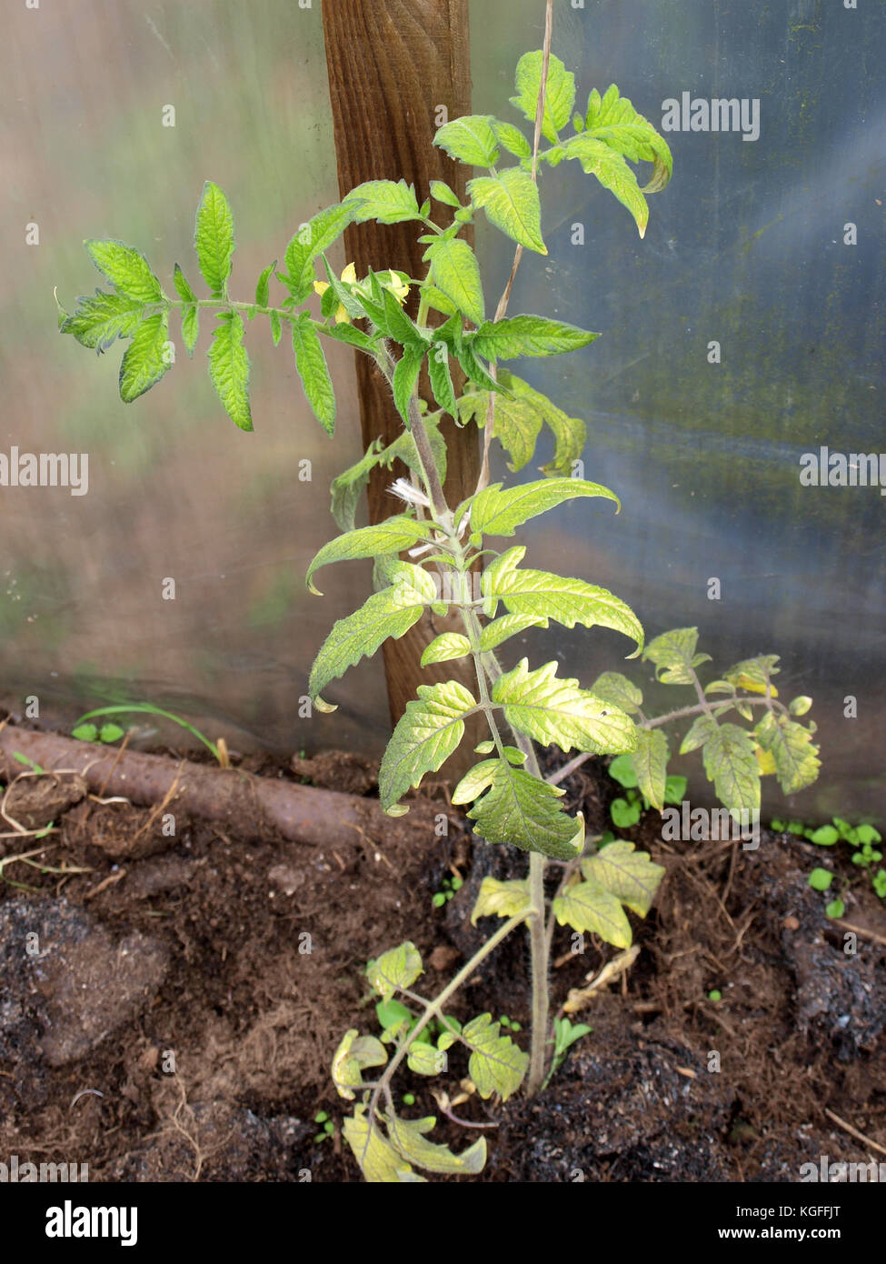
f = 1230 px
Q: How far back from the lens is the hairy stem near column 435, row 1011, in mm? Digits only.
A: 677
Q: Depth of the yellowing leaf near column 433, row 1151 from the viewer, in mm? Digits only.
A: 671
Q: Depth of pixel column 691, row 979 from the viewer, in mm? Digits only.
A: 808
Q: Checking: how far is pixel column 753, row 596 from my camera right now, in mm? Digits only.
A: 835
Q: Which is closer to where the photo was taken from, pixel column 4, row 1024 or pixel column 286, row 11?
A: pixel column 286, row 11
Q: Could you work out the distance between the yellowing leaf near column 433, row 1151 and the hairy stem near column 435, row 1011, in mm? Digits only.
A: 75
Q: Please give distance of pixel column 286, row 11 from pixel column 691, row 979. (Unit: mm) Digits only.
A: 639
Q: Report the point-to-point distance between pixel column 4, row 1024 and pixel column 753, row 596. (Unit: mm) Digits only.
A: 570
